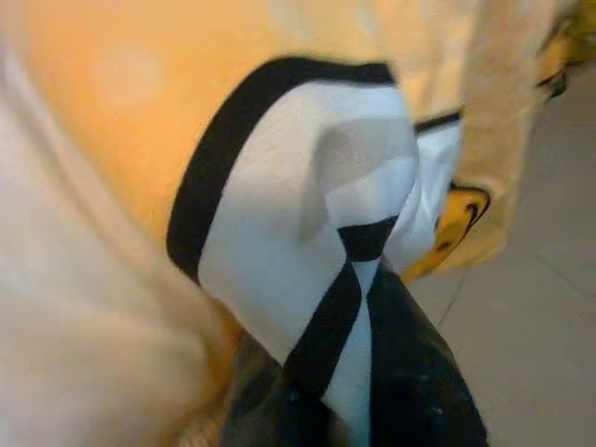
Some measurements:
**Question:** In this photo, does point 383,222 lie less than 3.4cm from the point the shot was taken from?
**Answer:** No.

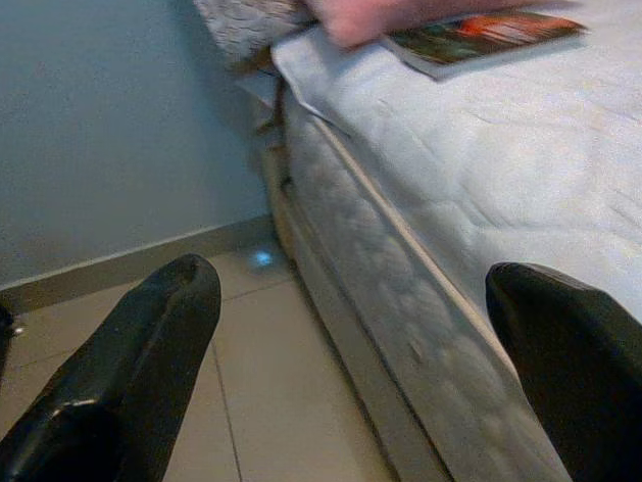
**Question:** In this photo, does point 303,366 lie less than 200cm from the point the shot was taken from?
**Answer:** Yes.

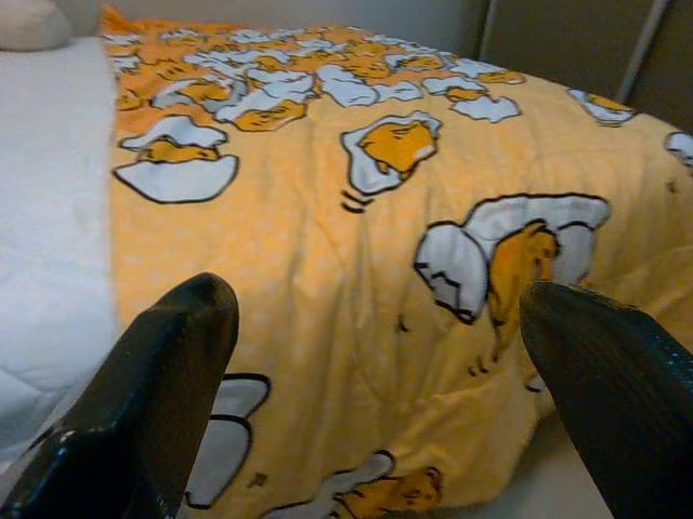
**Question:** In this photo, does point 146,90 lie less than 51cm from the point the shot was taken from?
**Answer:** No.

